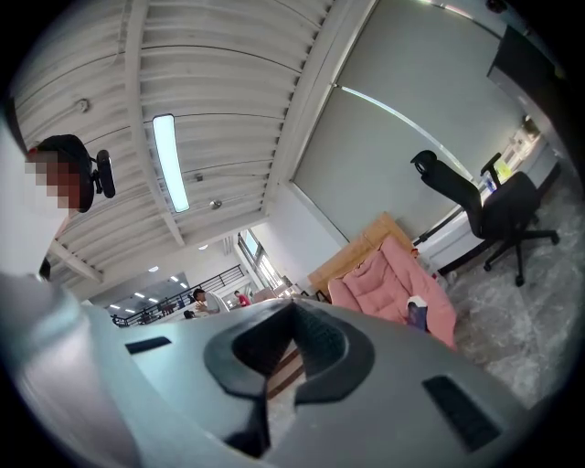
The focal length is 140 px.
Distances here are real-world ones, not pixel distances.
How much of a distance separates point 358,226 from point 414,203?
2.501ft

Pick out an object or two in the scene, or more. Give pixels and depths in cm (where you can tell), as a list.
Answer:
- armchair [392,283]: 71.7 cm
- book [418,313]

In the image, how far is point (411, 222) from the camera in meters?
1.243

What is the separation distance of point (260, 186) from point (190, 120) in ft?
5.409

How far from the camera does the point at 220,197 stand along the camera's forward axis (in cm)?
212.5

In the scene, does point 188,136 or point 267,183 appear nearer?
point 188,136

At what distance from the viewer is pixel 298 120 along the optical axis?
157.6 cm

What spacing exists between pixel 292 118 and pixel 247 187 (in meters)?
1.353

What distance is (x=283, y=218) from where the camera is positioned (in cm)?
273.0

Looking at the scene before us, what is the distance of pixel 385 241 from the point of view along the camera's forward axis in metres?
0.839

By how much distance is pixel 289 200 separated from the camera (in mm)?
2426

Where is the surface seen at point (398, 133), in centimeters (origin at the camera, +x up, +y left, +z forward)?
(98.7, -106.5, 101.5)

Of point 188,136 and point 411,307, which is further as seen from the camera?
point 188,136

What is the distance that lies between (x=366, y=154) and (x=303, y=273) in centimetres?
242.0

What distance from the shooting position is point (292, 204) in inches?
94.40

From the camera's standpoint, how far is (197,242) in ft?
7.311

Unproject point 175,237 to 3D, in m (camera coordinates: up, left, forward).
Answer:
(-0.092, 1.895, 1.831)

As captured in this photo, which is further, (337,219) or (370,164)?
(337,219)
